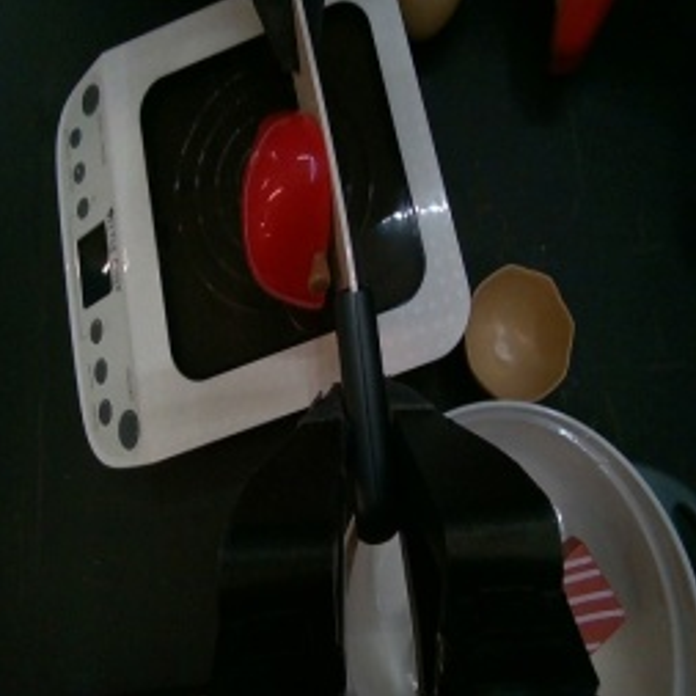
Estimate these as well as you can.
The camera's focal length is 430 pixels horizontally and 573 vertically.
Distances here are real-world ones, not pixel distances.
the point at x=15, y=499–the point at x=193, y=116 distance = 180 mm.
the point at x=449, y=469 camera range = 87 mm.
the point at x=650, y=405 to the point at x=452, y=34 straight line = 176 mm.
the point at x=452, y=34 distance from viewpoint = 238 mm.
